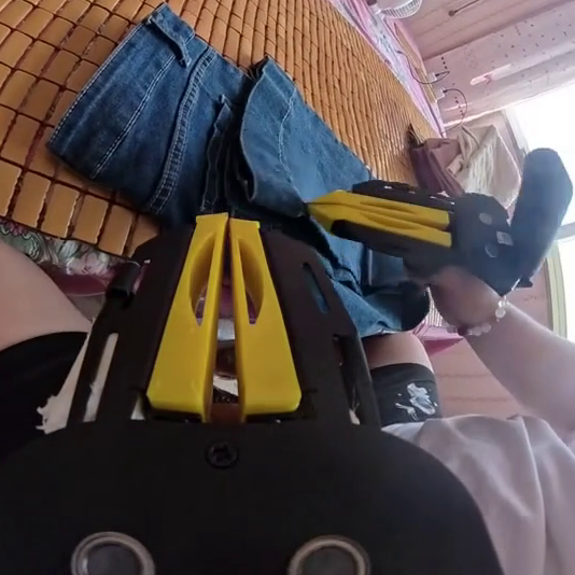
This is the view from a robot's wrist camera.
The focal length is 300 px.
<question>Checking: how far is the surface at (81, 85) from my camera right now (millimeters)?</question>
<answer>Around 177 mm</answer>
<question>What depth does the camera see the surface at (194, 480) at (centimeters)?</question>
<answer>Around 4.9 cm</answer>
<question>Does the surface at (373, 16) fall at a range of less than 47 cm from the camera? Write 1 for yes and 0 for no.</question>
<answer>0</answer>
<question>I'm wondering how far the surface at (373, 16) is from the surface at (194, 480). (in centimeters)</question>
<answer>Around 147.5 cm</answer>
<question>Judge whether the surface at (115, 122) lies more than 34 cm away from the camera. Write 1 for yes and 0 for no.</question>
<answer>0</answer>
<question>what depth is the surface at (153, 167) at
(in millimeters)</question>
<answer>Around 195 mm</answer>
